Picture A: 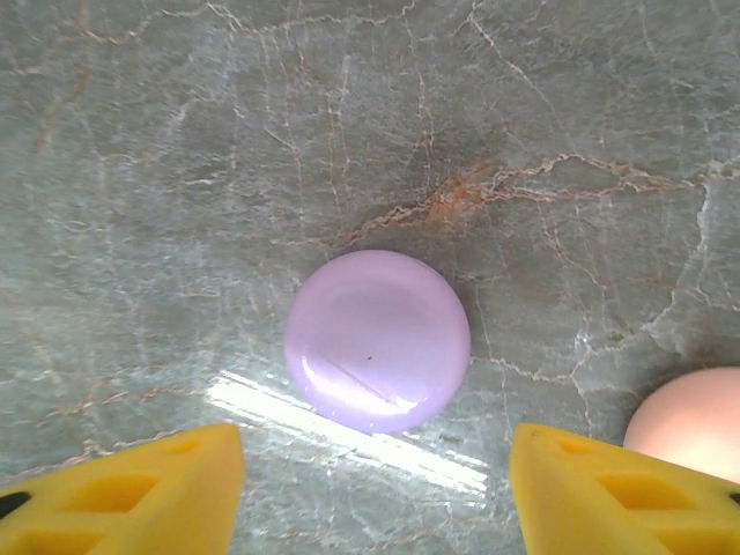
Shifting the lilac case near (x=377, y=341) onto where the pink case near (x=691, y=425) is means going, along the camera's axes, 2.9 inches right, 0.8 inches down and 0.3 inches back.
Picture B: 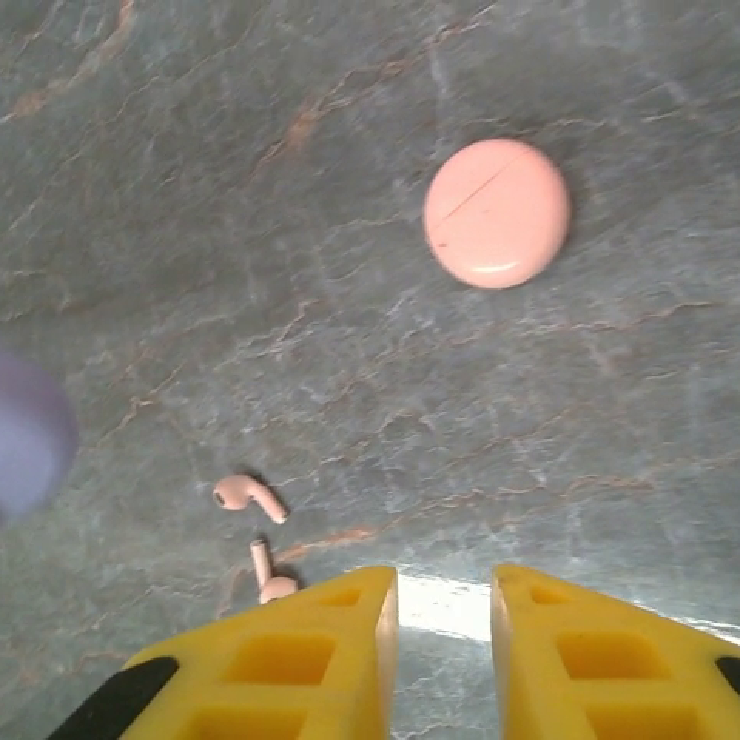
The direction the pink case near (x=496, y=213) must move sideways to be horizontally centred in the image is left.
